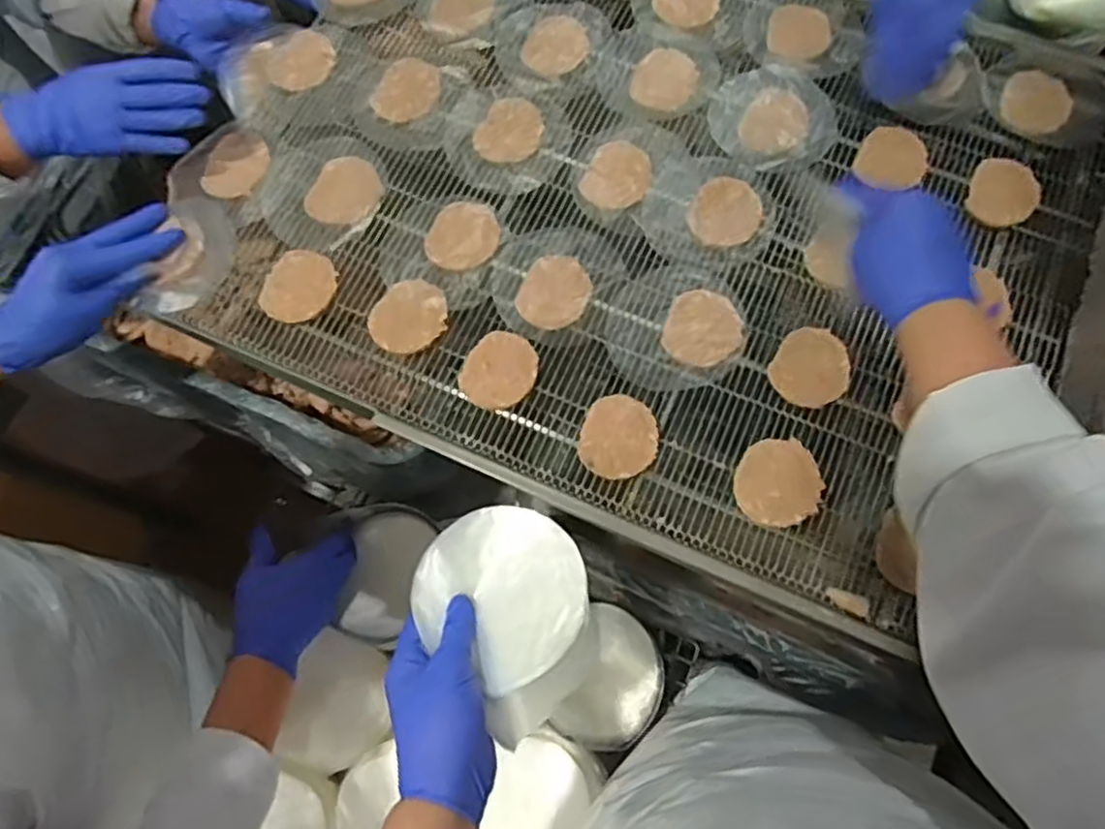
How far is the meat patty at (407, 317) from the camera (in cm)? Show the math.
Endpoints: (367, 317), (448, 317)
Real size ≈ 7.1 cm
Size in pixels = 448 − 367 = 81 px
Focal length ≈ 720 px
Distance = focal length × real size / size in pixels = 720 × 7.1 / 81 = 63.1 cm
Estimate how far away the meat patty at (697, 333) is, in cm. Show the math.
Endpoints: (662, 328), (744, 328)
Real size ≈ 7.3 cm
Size in pixels = 744 − 662 = 82 px
Distance = focal length × real size / size in pixels = 720 × 7.3 / 82 = 64.1 cm
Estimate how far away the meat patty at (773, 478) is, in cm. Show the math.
Endpoints: (732, 483), (825, 484)
Real size ≈ 7.5 cm
Size in pixels = √((825 − 732)² + (484 − 483)²) = 93 px
Distance = focal length × real size / size in pixels = 720 × 7.5 / 93 = 58.1 cm
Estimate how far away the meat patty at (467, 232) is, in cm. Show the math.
Endpoints: (425, 236), (501, 236)
Real size ≈ 7.0 cm
Size in pixels = 501 − 425 = 76 px
Distance = focal length × real size / size in pixels = 720 × 7.0 / 76 = 66.3 cm
